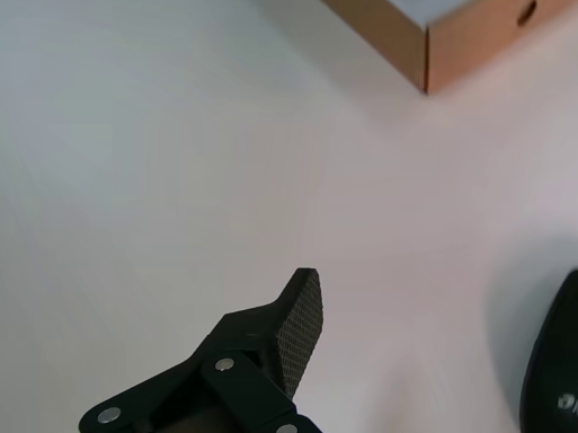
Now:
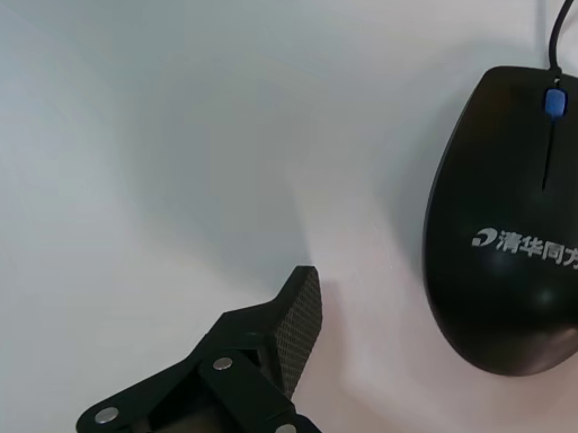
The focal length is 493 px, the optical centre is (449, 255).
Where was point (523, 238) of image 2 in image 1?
out of view
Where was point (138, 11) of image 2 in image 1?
[339, 182]
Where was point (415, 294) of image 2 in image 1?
[504, 418]
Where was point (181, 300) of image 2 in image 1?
[354, 396]
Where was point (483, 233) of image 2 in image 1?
[565, 398]
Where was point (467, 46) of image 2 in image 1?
[556, 241]
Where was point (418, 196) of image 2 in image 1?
[513, 348]
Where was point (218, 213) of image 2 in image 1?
[382, 339]
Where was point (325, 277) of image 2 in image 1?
[447, 396]
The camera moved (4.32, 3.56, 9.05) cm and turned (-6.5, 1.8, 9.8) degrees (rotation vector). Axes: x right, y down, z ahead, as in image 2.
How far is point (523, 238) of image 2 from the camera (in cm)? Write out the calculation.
Same point in image 1: out of view, so can't triangulate
Depth by eye ≈ 13.4 cm
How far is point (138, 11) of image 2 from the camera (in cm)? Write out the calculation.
Same point in image 1: (339, 182)
Lens distortion: small
Without the rotation = (339, 182) rotated by (6.5, -1.8, -9.8) degrees = (304, 145)
Shift in x = 304 − 138 = 166 px
Pixels from centre = 304 − 449 = -145 px
Depth = (focal length × move right − pixels from centre × move ahead) ÷ shift = (493 × 4.32 − (-145) × 9.05) ÷ 166 = (2129.76 − (-1312.25)) ÷ 166 = 3442.01 ÷ 166 = 20.7 cm
